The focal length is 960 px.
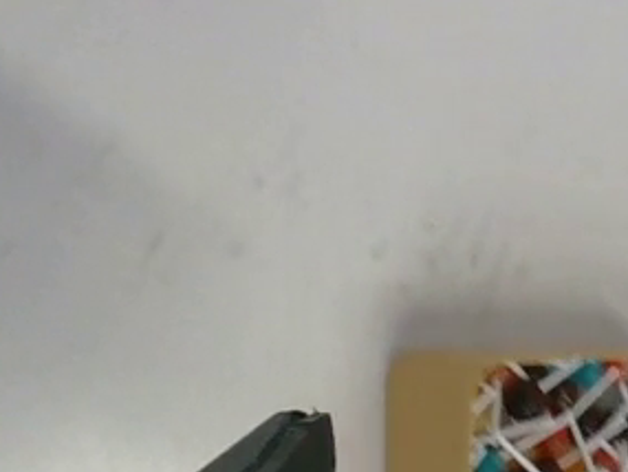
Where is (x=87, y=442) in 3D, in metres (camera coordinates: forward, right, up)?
(0.282, -0.063, -0.059)

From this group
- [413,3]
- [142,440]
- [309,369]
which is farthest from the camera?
[413,3]

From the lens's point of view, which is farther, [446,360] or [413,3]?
[413,3]

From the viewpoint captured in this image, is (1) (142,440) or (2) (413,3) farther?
(2) (413,3)

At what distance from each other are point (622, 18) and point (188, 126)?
0.18 meters

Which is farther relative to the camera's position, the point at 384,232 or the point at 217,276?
the point at 384,232

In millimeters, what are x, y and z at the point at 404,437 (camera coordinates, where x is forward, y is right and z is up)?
(310, 30, -66)

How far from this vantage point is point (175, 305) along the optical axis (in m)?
0.29

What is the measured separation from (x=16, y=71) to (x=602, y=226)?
21.0 cm

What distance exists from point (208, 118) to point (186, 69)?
0.050 feet

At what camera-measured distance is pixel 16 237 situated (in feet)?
0.92

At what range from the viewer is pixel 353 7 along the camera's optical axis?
32.5 cm

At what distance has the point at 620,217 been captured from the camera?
36.5cm

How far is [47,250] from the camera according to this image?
0.925ft

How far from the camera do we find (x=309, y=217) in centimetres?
31.3

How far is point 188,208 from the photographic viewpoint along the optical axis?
0.30m

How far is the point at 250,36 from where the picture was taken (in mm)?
310

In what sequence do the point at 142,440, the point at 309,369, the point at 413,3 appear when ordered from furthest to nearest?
the point at 413,3 > the point at 309,369 > the point at 142,440

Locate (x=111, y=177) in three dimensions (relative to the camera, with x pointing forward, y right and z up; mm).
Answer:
(290, -56, 16)

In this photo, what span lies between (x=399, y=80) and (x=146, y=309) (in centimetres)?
11.4

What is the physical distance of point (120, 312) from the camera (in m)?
0.29

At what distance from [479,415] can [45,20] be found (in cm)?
17.5

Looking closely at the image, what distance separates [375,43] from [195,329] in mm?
112
